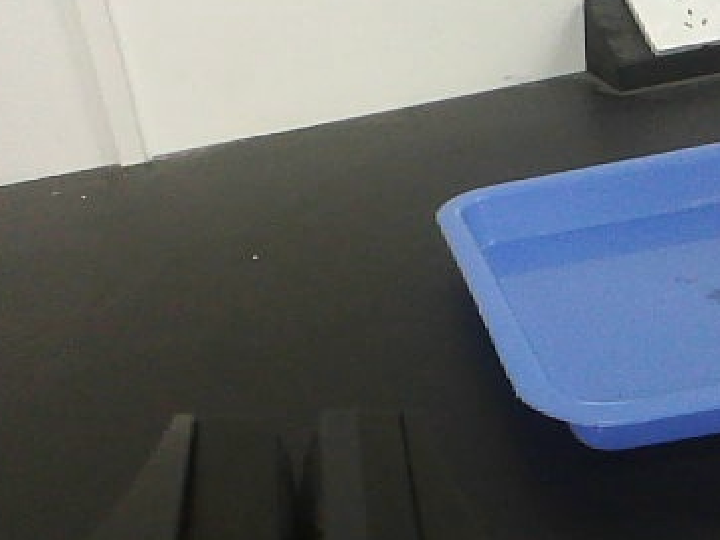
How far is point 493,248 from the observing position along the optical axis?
1.936 ft

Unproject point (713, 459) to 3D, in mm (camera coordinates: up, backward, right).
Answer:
(-73, -390, 135)

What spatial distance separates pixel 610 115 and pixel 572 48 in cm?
14.5

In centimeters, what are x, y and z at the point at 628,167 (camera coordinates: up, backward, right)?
(6.2, -59.4, 16.0)

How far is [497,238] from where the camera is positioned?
594 mm

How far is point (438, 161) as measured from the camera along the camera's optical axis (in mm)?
756

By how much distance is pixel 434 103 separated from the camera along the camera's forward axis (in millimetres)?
893

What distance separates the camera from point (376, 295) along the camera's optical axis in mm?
563

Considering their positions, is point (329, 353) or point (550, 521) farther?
point (329, 353)

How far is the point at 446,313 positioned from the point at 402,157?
26.9 centimetres

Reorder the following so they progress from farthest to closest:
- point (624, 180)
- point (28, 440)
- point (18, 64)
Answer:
point (18, 64) → point (624, 180) → point (28, 440)

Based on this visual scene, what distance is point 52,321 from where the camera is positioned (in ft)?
1.99

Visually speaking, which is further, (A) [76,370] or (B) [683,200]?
(B) [683,200]

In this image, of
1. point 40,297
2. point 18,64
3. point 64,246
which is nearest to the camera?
point 40,297

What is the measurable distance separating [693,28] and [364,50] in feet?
0.91

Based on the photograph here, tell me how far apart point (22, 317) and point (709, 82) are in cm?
56.9

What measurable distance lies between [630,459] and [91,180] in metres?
0.59

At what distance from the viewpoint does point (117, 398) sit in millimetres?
508

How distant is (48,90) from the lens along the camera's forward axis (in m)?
0.86

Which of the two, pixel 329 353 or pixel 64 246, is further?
pixel 64 246

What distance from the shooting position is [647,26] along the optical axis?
84.0 centimetres

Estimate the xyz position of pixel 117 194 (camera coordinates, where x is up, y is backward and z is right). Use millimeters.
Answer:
(63, -810, -204)

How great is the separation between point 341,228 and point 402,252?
0.07m
